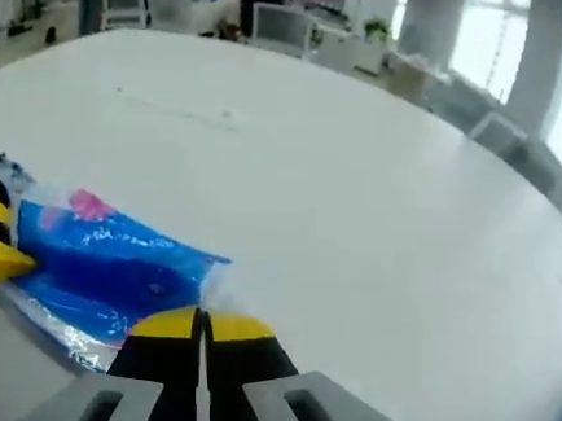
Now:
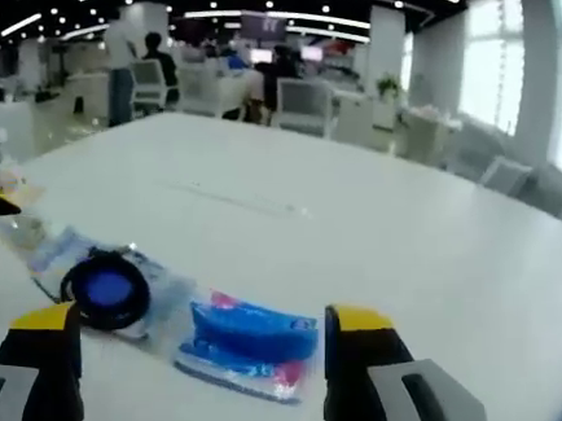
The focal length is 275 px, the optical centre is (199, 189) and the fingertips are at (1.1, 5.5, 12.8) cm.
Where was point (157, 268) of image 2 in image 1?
[28, 181]
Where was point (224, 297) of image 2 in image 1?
[95, 202]
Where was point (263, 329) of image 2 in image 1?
[116, 252]
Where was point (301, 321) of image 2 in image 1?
[181, 249]
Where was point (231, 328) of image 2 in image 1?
[67, 246]
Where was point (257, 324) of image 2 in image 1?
[111, 246]
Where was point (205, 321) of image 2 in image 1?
[35, 232]
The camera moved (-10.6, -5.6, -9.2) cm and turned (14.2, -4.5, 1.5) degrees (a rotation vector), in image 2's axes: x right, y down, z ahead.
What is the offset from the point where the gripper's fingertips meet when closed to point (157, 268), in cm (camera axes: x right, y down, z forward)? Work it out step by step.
In image 1: (28, 181)
Lens distortion: too large to triangulate
Depth by eye: about 34.9 cm
Right of the camera: about -5.6 cm
Down from the camera: about 10.5 cm
From the fingertips = (right, down, depth) - fingertips = (-5.6, 10.5, 34.9) - (1.1, 5.5, 12.8) = (-6.7, 5.0, 22.1) cm
Between the fingers? no
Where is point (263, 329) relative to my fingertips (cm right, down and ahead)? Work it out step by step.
In image 1: (116, 252)
Lens distortion: too large to triangulate
Depth by eye: about 23.7 cm
Right of the camera: about 6.2 cm
Down from the camera: about 13.6 cm
From the fingertips = (right, down, depth) - fingertips = (6.2, 13.6, 23.7) - (1.1, 5.5, 12.8) = (5.1, 8.1, 10.9) cm
Between the fingers? no
